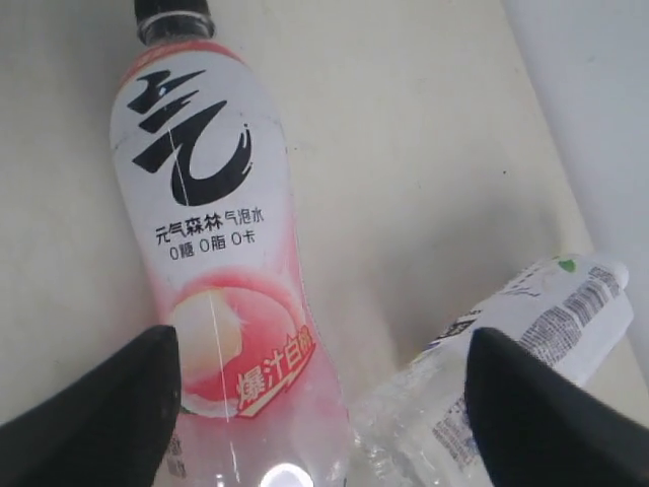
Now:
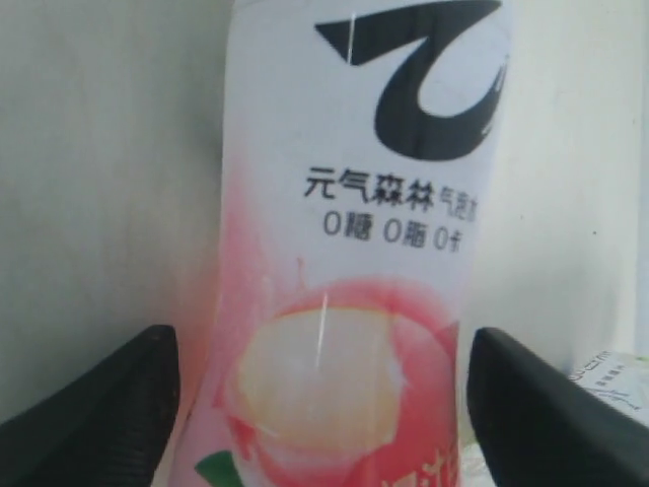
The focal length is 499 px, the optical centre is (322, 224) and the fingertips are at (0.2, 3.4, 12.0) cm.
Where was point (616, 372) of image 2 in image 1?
[530, 275]
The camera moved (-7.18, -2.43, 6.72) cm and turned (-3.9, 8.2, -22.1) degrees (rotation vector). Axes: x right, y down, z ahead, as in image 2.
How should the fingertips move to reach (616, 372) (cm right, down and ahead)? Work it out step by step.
In image 1: (530, 275)
Lens distortion: small
Corrected for the turn = (530, 275) rotated by (3.9, -8.2, 22.1) degrees = (425, 297)
Disparity in x = 425 - 616 = -191 px
Pixels from centre = 425 - 322 = 103 px
Depth = (focal length × move right - pixels from centre × move ahead) / disparity = (499 × (-7.18) - 103 × 6.72) / (-191) = (-3582.82 - 692.16) / (-191) = -4274.98 / (-191) = 22.4 cm
Right of the camera ≈ 13.0 cm
Down from the camera ≈ 6.6 cm
From the fingertips = (right, down, depth) - fingertips = (13.0, 6.6, 22.4) - (0.2, 3.4, 12.0) = (12.8, 3.2, 10.4) cm
Between the fingers? no
